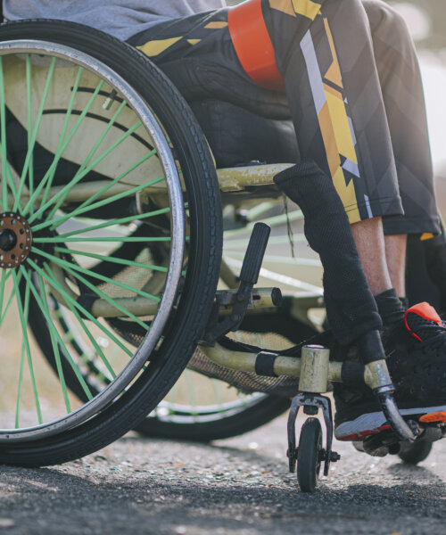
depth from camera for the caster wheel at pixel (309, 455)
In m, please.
1.22 m
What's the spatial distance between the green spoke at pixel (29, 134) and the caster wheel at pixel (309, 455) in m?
0.62 m
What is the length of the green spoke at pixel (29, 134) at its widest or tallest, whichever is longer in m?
0.23 m
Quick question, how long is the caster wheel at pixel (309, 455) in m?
0.10 m
